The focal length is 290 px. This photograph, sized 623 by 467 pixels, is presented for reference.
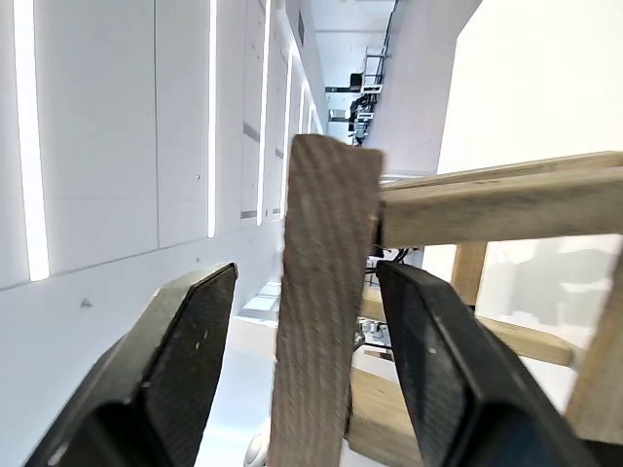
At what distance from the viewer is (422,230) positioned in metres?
0.090

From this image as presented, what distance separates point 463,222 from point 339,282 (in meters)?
0.041

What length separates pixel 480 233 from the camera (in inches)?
3.41

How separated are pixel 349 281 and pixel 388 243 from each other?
0.019m

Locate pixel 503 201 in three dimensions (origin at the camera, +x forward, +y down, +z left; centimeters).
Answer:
(8.3, -1.4, -5.5)

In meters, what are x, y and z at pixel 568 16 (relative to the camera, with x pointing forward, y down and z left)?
(0.312, -0.257, -0.283)

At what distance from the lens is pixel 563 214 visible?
0.080 m

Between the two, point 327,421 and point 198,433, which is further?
point 327,421

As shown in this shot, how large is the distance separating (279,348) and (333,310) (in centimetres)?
2.1

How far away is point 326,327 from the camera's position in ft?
0.284

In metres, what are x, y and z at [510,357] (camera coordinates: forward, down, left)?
(0.058, 0.021, -0.040)

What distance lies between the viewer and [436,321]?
65mm

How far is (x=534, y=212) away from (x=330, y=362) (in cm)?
7.2

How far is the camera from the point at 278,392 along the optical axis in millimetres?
94

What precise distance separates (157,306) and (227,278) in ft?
0.109

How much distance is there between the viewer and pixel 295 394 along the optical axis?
3.66 inches

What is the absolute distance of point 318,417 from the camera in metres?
0.095

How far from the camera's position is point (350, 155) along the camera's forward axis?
0.265ft
